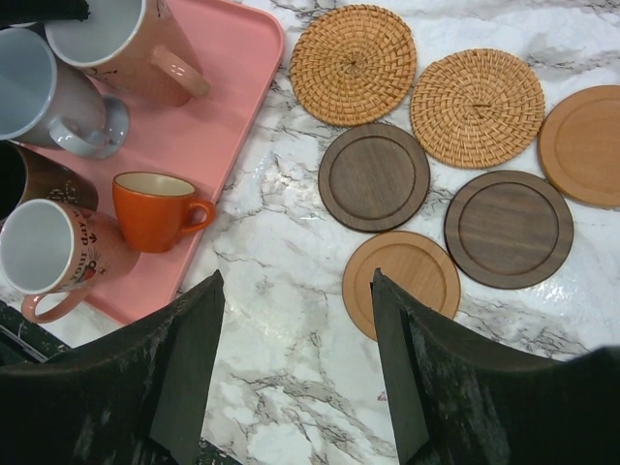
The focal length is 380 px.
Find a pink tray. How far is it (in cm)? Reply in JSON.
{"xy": [192, 140], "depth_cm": 34.9}
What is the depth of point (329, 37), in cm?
32.7
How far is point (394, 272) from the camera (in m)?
0.297
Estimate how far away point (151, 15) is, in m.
0.256
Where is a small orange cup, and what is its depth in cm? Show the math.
Location: (156, 203)
Edges: (116, 212), (215, 212)
Size in pixels = 215 - 116 = 99 px
Real size ≈ 7.5 cm
Depth = focal length · real size / size in pixels = 380 · 7.5 / 99 = 28.8 cm
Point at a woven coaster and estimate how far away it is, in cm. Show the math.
Location: (477, 113)
Edges: (410, 108), (544, 108)
Size in pixels = 544 - 410 = 134 px
Real size ≈ 10.0 cm
Depth = focal length · real size / size in pixels = 380 · 10.0 / 134 = 28.4 cm
